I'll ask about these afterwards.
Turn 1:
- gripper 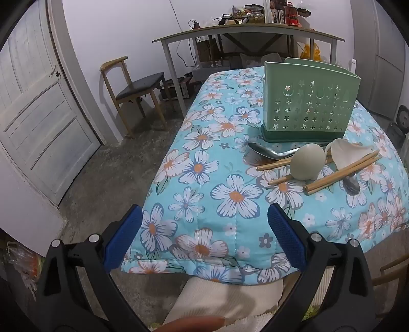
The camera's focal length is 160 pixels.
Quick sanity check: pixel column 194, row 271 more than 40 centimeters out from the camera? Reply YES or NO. NO.
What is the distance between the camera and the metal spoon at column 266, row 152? ~22.3 centimeters.
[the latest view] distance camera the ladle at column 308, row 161 ~17.3 centimeters.
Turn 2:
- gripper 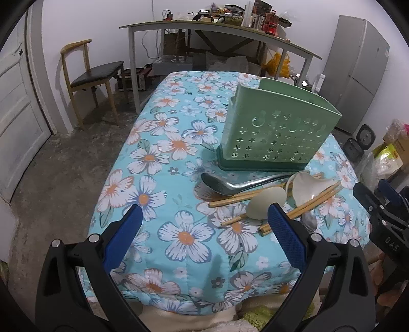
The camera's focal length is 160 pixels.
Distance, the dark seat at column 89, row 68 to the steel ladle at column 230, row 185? ~146.2 centimeters.
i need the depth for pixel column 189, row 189 ~22.2 centimeters.
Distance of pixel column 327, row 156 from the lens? ~30.7 centimeters.
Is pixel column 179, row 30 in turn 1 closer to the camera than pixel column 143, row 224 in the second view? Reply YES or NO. NO.
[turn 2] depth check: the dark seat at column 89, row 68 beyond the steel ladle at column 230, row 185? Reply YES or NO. YES.
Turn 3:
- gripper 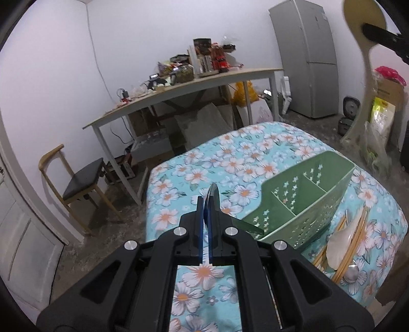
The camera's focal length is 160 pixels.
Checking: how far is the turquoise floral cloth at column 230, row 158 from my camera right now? ~47.1 centimeters.
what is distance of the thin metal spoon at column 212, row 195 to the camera ~11.9 centimeters.
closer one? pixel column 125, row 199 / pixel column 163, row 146 Pixel column 163, row 146.
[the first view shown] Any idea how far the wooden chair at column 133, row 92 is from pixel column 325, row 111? ~113.6 centimeters.
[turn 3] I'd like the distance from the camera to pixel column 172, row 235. ~7.3 centimeters.
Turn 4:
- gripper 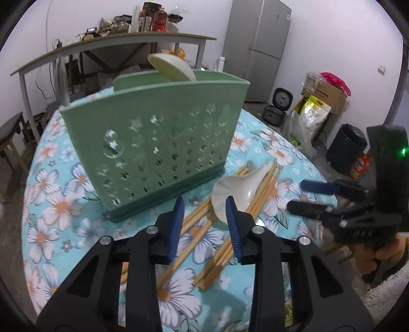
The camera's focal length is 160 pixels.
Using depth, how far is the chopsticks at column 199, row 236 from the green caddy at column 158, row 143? ~10.6 centimeters.
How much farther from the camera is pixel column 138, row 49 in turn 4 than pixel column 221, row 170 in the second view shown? 94.8 centimeters.
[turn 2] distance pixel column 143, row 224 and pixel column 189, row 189 ~8.2 centimeters.
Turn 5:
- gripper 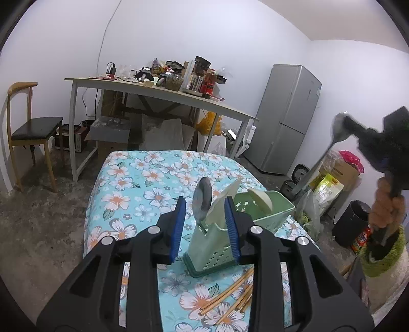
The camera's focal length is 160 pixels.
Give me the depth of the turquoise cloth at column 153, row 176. ~44.4 centimeters.
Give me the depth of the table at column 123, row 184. ~36.3 centimeters.
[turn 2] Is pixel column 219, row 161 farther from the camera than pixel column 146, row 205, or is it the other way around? Pixel column 219, row 161.
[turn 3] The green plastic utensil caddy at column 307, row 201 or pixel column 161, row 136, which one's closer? The green plastic utensil caddy at column 307, row 201.
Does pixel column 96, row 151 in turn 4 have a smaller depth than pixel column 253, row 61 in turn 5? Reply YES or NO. YES.
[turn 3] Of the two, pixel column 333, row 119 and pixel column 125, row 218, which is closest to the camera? Pixel column 125, row 218.
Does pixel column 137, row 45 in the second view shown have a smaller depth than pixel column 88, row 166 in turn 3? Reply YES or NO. NO.
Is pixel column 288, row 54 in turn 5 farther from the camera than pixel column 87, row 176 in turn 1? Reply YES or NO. YES.
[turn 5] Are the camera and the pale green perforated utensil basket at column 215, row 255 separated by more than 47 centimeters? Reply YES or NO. NO.
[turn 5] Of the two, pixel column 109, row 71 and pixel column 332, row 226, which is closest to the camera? Pixel column 109, row 71.
